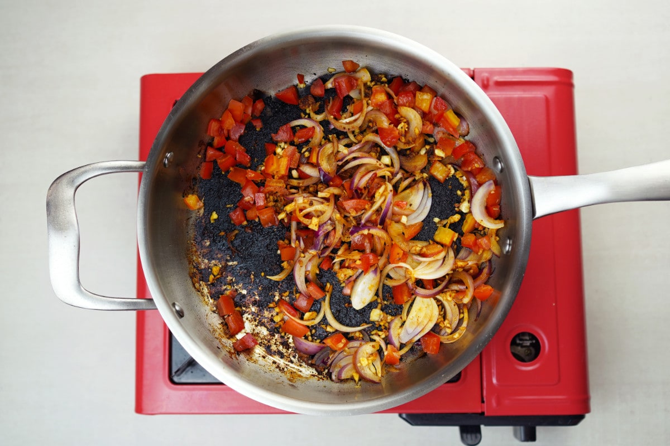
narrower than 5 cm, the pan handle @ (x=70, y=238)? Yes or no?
no

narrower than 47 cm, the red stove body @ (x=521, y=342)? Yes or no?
yes

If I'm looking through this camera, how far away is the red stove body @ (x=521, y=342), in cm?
About 49.7 cm.

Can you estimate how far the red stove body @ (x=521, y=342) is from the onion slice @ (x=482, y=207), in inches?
They're about 4.4 in apart.

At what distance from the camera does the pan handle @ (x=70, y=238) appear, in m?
It's roughly 0.449 m from the lens.

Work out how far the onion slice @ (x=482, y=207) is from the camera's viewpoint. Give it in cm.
The depth is 47.8 cm.

